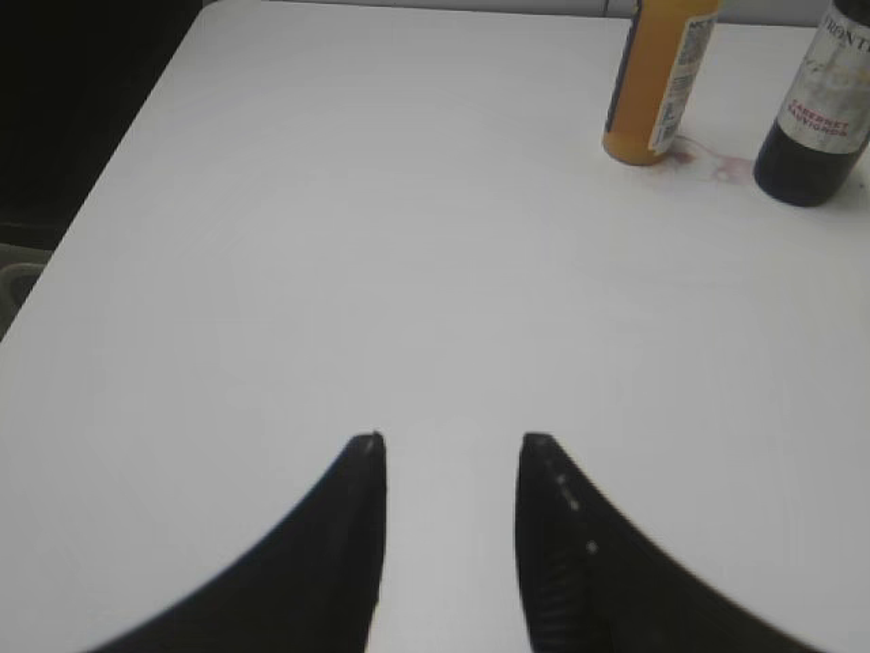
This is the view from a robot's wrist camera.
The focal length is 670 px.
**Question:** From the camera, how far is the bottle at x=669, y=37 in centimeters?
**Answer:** It's about 42.5 centimetres away.

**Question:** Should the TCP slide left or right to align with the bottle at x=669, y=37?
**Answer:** Hmm, right.

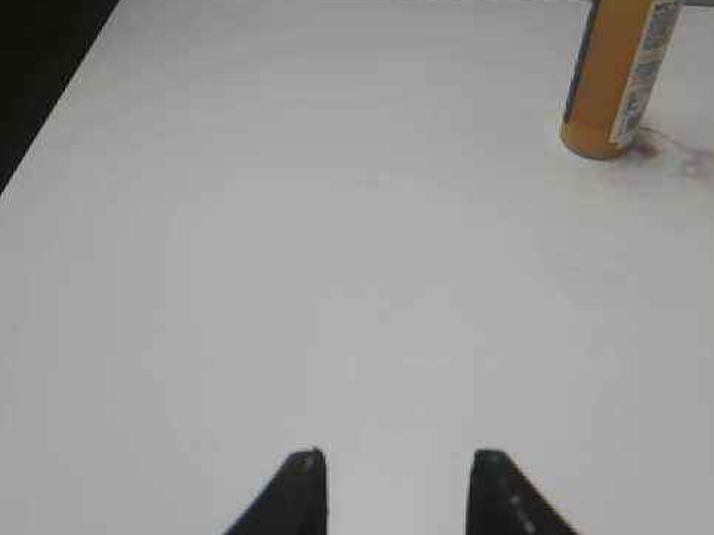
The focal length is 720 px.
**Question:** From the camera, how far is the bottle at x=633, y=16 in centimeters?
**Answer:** It's about 42.4 centimetres away.

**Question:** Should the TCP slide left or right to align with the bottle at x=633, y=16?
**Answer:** Hmm, right.

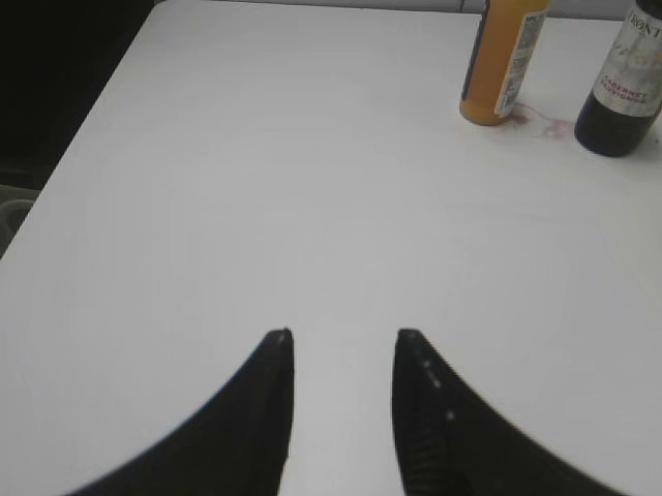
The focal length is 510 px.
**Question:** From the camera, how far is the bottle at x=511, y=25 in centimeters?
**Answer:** It's about 42.3 centimetres away.

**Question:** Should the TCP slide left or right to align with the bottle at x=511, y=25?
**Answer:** Hmm, right.

